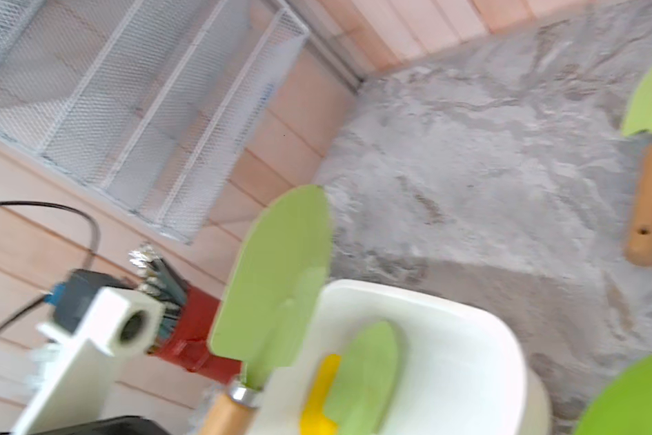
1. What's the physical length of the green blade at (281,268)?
Around 9.5 cm, longest side.
